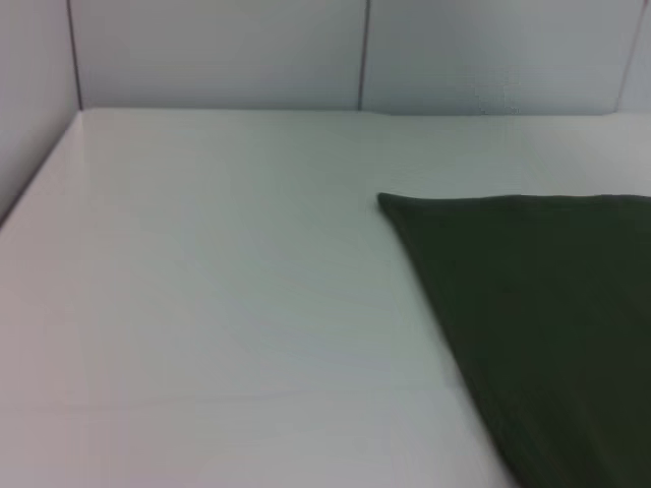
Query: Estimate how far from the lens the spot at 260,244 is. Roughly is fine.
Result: Roughly 0.52 m.
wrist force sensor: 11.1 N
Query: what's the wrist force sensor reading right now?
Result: the wrist force sensor reads 11.1 N.
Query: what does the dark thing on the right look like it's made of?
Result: some kind of fabric
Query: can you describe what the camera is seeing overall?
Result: a pale, mostly bare flat surface fills most of the view, with light grey panels standing along the back and left side. a dark green piece of what looks like cloth lies on the right, running out of the frame.
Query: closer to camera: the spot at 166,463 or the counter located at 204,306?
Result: The spot at 166,463.
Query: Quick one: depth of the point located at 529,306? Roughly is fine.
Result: Roughly 0.45 m.
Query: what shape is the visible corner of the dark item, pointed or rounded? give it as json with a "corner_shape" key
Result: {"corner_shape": "pointed"}
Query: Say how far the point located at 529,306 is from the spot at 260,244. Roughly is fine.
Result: Roughly 0.22 m.
